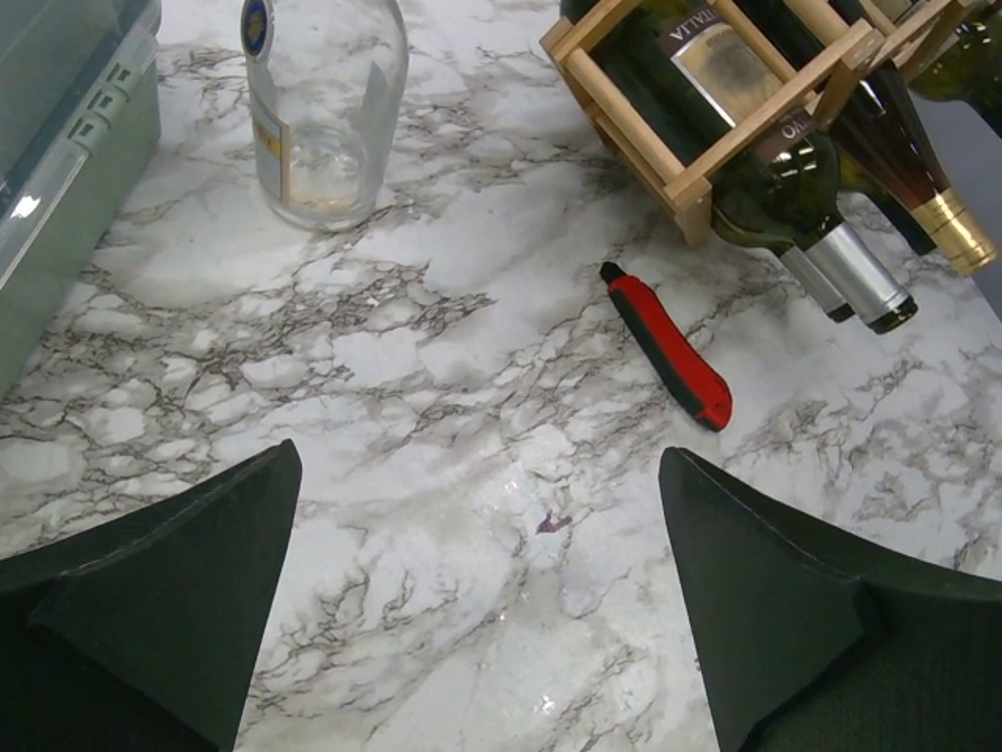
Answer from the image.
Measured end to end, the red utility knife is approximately 16 centimetres.
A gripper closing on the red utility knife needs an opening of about 3 centimetres.
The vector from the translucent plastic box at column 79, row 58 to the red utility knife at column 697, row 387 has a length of 43 centimetres.
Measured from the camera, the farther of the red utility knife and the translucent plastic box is the red utility knife.
